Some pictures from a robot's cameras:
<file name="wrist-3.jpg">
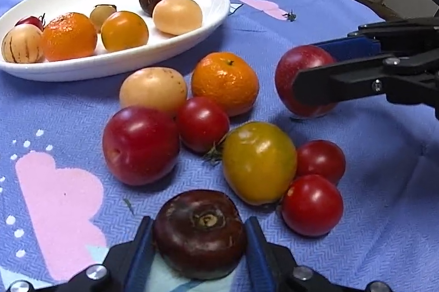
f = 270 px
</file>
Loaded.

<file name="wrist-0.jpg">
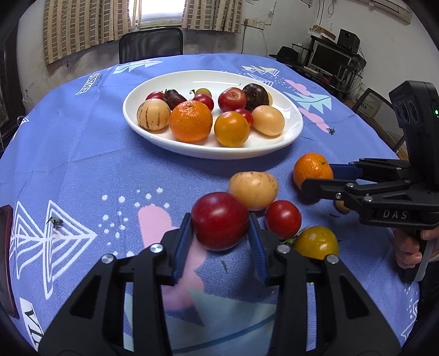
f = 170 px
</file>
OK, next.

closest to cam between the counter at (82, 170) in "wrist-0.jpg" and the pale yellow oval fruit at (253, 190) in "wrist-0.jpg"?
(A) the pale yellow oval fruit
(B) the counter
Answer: A
